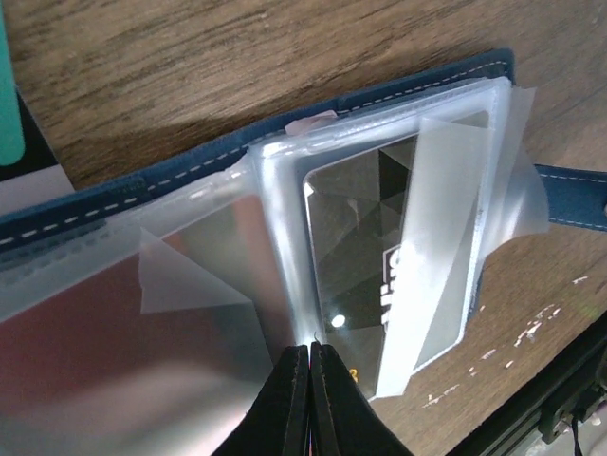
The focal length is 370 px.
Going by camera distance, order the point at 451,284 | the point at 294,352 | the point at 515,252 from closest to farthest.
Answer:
the point at 294,352
the point at 451,284
the point at 515,252

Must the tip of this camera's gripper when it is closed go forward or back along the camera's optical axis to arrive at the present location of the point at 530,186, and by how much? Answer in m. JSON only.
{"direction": "forward", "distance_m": 0.021}

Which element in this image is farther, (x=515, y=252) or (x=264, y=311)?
(x=515, y=252)

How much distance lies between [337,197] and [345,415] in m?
0.041

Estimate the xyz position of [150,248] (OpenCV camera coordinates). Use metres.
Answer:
(-0.026, 0.003, 0.062)

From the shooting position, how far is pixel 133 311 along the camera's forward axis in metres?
0.063

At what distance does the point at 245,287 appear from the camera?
76mm

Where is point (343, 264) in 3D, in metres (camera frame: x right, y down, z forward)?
(0.009, 0.008, 0.088)

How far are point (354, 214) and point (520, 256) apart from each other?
117 mm

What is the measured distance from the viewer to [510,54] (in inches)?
4.03

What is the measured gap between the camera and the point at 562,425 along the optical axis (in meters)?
0.303

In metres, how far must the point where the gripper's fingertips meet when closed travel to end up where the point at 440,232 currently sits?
0.049

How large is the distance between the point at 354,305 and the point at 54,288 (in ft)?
0.216

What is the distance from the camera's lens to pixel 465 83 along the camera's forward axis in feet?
0.294

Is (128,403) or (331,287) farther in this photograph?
(331,287)

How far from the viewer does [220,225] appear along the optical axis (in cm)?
6.9

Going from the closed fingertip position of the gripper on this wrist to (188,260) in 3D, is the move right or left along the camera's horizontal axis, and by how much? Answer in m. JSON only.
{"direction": "left", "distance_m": 0.022}

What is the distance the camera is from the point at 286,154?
2.78 inches

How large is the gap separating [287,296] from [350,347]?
0.030 metres

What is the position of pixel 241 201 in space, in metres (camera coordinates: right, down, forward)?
(-0.012, -0.006, 0.070)

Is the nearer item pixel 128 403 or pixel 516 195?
pixel 128 403

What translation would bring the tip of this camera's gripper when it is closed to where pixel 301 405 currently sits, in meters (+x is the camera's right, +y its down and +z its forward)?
(-0.002, -0.004, -0.031)

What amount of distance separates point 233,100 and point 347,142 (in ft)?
0.078

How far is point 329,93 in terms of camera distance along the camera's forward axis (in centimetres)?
8.1

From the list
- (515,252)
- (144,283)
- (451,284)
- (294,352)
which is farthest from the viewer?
(515,252)

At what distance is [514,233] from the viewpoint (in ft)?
0.408
